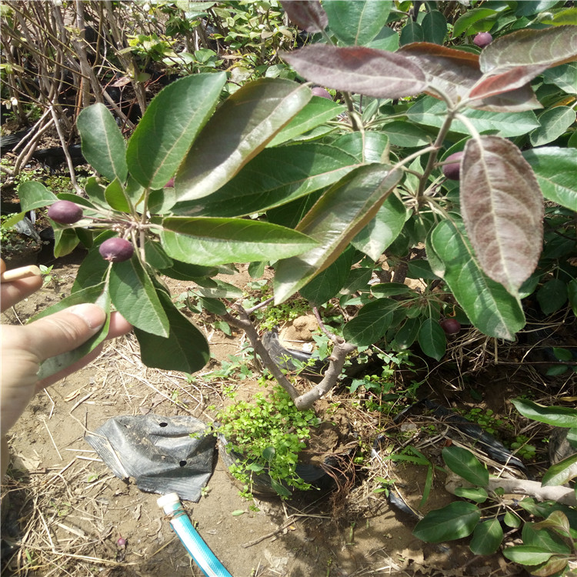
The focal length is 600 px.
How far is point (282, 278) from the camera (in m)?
0.32
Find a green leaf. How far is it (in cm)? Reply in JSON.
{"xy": [277, 181], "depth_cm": 33.7}
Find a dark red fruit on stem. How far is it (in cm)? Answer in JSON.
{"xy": [65, 212], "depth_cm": 36.0}
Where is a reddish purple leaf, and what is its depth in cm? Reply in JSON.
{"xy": [501, 210], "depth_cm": 29.4}
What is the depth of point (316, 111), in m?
0.35
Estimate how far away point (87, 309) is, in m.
0.36
